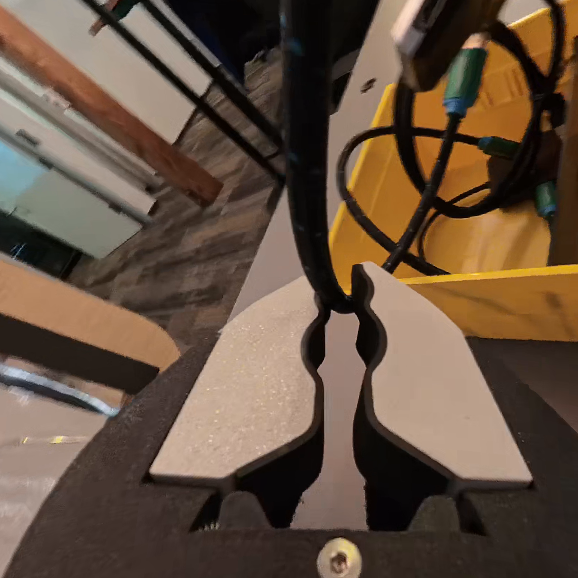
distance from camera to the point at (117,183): 4.0 m
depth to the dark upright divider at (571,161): 0.2 m
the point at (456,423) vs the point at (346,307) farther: The point at (346,307)
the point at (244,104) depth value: 2.4 m
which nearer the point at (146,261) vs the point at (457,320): The point at (457,320)
